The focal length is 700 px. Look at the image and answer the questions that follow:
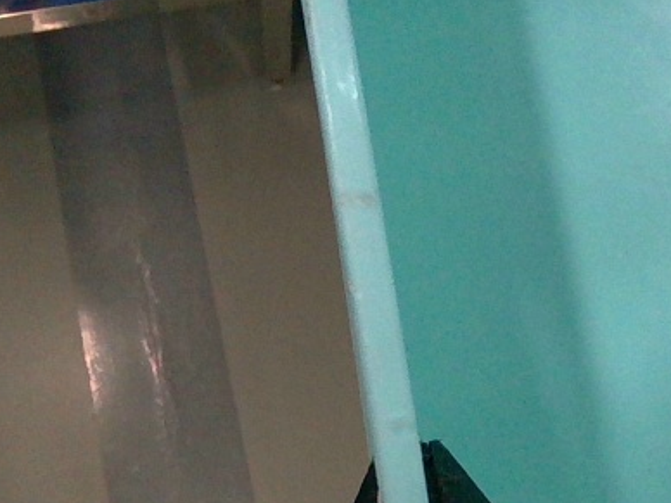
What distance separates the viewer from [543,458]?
154mm

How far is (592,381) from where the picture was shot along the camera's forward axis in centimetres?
15.8

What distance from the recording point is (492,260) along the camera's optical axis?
0.16 m

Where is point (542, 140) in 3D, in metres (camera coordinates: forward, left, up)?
(0.166, -0.048, 0.026)

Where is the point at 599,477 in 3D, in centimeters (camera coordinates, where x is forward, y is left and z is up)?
(15.4, -6.0, -5.2)

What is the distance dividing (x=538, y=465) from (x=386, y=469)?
94mm

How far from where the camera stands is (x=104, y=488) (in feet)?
2.68

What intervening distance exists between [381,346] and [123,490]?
830mm

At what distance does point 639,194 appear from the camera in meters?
0.17

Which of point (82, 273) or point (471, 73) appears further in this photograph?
point (82, 273)

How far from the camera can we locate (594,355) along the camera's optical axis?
0.16m

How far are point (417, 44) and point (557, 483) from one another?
0.11 meters

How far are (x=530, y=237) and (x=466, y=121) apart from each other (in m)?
0.03

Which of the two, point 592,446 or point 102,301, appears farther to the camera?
point 102,301

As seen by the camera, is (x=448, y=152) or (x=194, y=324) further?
(x=194, y=324)

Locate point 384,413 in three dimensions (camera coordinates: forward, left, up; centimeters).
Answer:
(8.3, -0.6, -2.0)

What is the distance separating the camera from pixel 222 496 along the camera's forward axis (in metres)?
0.94

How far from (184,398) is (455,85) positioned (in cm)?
85.7

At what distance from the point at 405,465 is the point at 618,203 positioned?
0.12m

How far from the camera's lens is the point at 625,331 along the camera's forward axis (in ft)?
0.53

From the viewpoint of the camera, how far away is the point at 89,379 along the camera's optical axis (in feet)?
3.02
